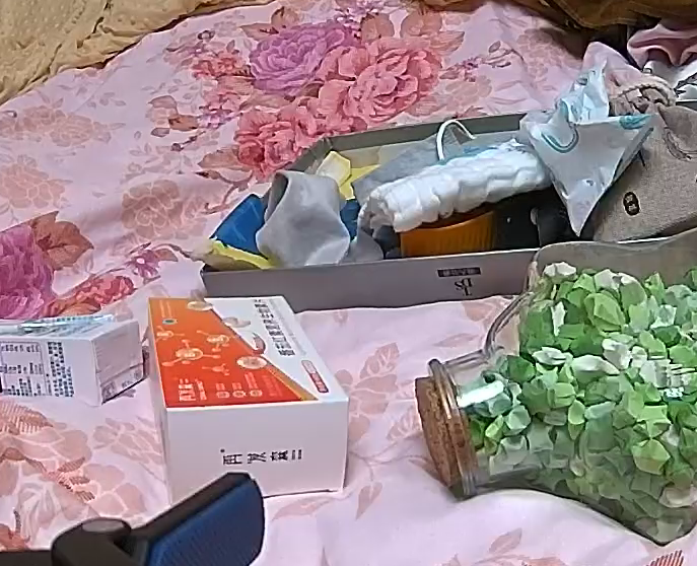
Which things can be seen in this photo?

A corked glass jar, two small boxes, a grey tray of mixed items, a taupe bag, a tan blanket, a floral sheet and part of a gripper.

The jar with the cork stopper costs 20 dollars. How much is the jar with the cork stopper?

20 dollars

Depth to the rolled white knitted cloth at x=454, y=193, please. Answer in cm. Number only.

40.2

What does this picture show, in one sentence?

It shows a floral-covered surface holding a cluttered tray, small boxes and a corked jar, with part of a gripper in the foreground.

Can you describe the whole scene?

Several items are laid out on a pink sheet printed with flowers. A grey tray full of cloths and other odds and ends sits behind an orange and white box, with a smaller white box on the left and a jar of green pieces lying on its side on the right. A dark gripper part with a blue pad reaches in at the bottom left.

